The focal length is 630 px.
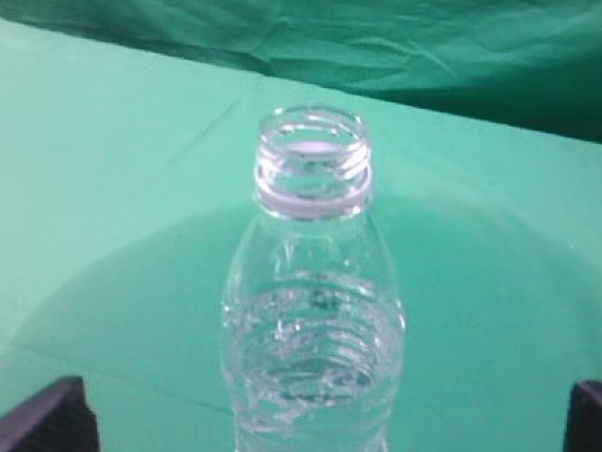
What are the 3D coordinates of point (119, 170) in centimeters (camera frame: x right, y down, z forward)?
(-13.3, -4.1, 47.6)

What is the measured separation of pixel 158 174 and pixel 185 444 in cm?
23.2

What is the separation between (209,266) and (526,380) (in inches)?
7.63

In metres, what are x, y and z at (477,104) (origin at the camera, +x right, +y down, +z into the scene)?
(0.156, -0.108, 0.560)

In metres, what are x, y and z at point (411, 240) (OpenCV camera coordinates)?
(0.072, 0.009, 0.411)

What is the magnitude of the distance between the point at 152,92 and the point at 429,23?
0.252 meters

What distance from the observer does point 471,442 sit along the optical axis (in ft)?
0.958

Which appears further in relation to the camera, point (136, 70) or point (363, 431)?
point (136, 70)

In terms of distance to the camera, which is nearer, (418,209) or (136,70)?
(418,209)

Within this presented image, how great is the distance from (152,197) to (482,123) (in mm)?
280

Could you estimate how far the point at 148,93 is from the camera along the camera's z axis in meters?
0.575

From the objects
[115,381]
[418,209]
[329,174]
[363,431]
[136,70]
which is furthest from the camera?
[136,70]

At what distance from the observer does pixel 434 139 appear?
1.690 ft

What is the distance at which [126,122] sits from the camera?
534mm

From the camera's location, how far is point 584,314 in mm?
354

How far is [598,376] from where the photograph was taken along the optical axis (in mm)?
320

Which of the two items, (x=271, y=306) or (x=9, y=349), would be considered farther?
(x=9, y=349)

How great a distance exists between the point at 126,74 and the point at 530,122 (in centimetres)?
37.1

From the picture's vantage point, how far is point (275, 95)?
0.580m

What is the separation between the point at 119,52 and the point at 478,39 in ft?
1.134

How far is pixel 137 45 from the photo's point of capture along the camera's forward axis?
0.682 m

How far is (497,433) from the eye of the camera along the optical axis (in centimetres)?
29.5

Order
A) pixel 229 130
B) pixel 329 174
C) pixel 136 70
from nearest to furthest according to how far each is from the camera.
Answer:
pixel 329 174 < pixel 229 130 < pixel 136 70
